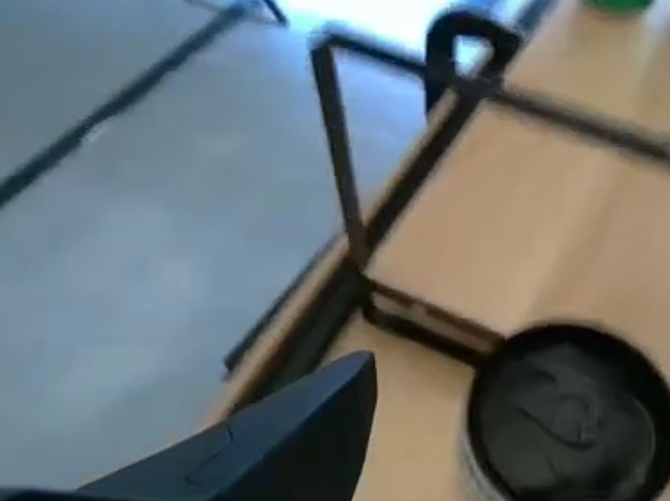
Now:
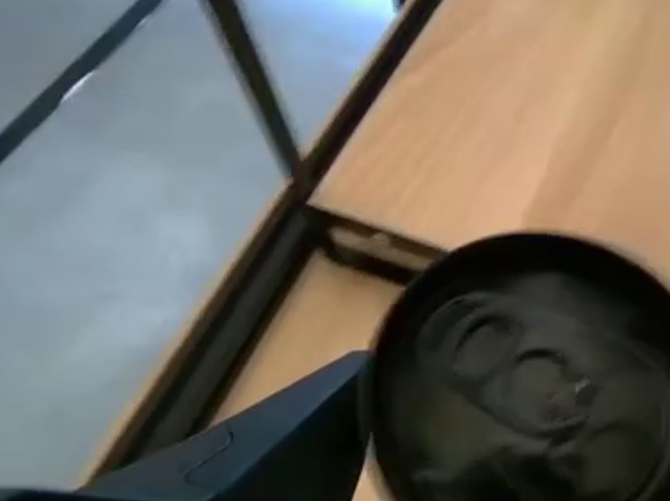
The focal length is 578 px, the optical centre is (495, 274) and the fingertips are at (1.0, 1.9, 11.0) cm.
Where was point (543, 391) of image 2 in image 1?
[573, 419]
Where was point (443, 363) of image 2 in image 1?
[515, 396]
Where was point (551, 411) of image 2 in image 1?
[578, 431]
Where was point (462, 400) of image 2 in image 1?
[528, 419]
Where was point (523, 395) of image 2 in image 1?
[562, 420]
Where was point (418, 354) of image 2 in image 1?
[499, 390]
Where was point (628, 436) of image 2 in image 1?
[623, 450]
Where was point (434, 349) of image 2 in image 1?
[509, 388]
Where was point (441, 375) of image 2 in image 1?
[514, 403]
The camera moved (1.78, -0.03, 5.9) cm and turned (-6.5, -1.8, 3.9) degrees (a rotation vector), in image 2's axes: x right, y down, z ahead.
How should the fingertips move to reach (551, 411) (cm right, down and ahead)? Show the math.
Match in image 1: (578, 431)
Lens distortion: small
Corrected for the turn = (578, 431) rotated by (6.5, 1.8, -3.9) degrees = (603, 357)
Parallax in y = 357 − 411 = -54 px
Pixels from centre = 357 − 274 = 83 px
Depth = (focal length × move down − pixels from centre × move ahead) ÷ parallax = (578 × (-0.03) − 83 × 5.9) ÷ (-54) = (-17.34 − 489.7) ÷ (-54) = -507.04 ÷ (-54) = 9.4 cm
Right of the camera = (x − centre x) × depth ÷ focal length = (551 − 495) × 9.4 ÷ 578 = 0.9 cm
Down from the camera = (y − centre y) × depth ÷ focal length = (411 − 274) × 9.4 ÷ 578 = 2.2 cm
Offset = (right, down, depth) − fingertips = (0.9, 2.2, 9.4) − (1.0, 1.9, 11.0) = (-0.1, 0.3, -1.6) cm
Would closing now pinch that exact spot? yes
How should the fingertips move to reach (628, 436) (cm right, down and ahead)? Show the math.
Match in image 1: (623, 450)
Lens distortion: small
Corrected for the turn = (623, 450) rotated by (6.5, 1.8, -3.9) degrees = (648, 372)
Parallax in y = 372 − 436 = -64 px
Pixels from centre = 372 − 274 = 98 px
Depth = (focal length × move down − pixels from centre × move ahead) ÷ parallax = (578 × (-0.03) − 98 × 5.9) ÷ (-64) = (-17.34 − 578.2) ÷ (-64) = -595.54 ÷ (-64) = 9.3 cm
Right of the camera = (x − centre x) × depth ÷ focal length = (628 − 495) × 9.3 ÷ 578 = 2.1 cm
Down from the camera = (y − centre y) × depth ÷ focal length = (436 − 274) × 9.3 ÷ 578 = 2.6 cm
Offset = (right, down, depth) − fingertips = (2.1, 2.6, 9.3) − (1.0, 1.9, 11.0) = (1.1, 0.7, -1.7) cm
Would closing now pinch that exact spot? yes
